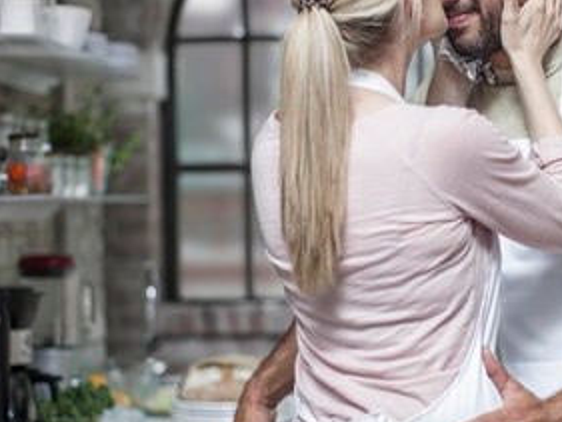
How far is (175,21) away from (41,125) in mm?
1774

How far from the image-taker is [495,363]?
2088 mm

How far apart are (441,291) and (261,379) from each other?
1.91 ft

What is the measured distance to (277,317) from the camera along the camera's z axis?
6.13 metres

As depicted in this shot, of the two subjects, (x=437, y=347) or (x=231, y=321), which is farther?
(x=231, y=321)

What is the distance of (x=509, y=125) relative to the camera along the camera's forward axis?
252 cm

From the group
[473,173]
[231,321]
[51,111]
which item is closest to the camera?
[473,173]

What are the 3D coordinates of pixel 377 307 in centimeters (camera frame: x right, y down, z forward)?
(12, 12, 206)

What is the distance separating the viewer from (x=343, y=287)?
2.07 m

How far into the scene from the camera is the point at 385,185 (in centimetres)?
203

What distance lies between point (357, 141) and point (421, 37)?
0.60 feet

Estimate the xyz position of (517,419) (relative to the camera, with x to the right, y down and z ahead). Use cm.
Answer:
(29, 26, 208)

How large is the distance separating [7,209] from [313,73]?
7.65 feet

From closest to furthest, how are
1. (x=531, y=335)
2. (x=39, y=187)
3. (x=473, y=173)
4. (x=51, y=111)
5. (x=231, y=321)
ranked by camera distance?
(x=473, y=173), (x=531, y=335), (x=39, y=187), (x=51, y=111), (x=231, y=321)

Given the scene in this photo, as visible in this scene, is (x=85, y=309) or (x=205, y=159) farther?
(x=205, y=159)

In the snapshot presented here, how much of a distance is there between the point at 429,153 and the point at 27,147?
236 cm

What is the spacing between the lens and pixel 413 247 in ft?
6.65

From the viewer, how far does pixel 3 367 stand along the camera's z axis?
12.2 feet

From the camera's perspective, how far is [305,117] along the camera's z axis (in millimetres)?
2022

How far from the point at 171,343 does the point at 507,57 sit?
12.5ft

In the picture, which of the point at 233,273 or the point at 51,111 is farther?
the point at 233,273

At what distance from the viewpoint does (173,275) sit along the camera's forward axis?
6.35m

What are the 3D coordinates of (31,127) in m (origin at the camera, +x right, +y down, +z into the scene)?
(-0.66, -0.22, 4.54)
